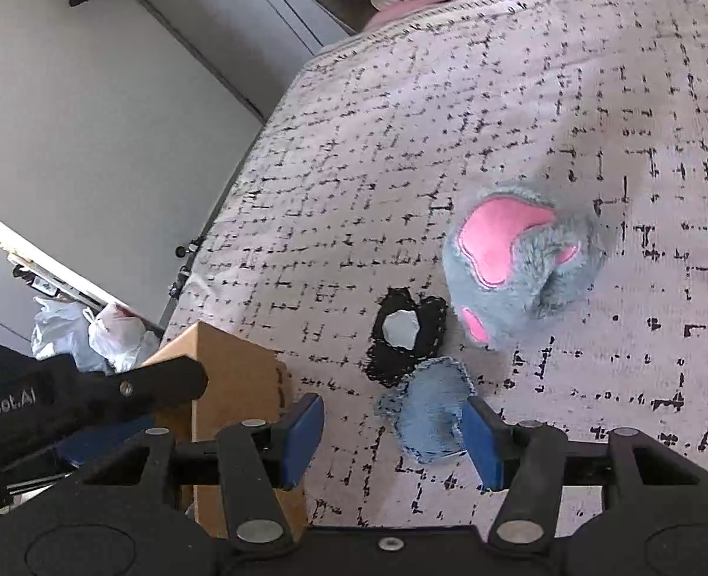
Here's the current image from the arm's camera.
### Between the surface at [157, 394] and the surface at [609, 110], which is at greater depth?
Checking the surface at [157, 394] against the surface at [609, 110], the farther from the camera turns out to be the surface at [609, 110].

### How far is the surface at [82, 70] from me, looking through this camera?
The camera depth at the surface at [82, 70] is 115.9 centimeters.

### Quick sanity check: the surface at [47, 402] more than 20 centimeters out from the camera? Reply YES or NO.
NO.

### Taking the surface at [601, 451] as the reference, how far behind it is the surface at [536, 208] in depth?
The additional distance from the camera to the surface at [536, 208], beyond the surface at [601, 451], is 13.3 centimeters.

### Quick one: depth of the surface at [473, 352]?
The distance between the camera and the surface at [473, 352] comes out to 27.3 centimeters.

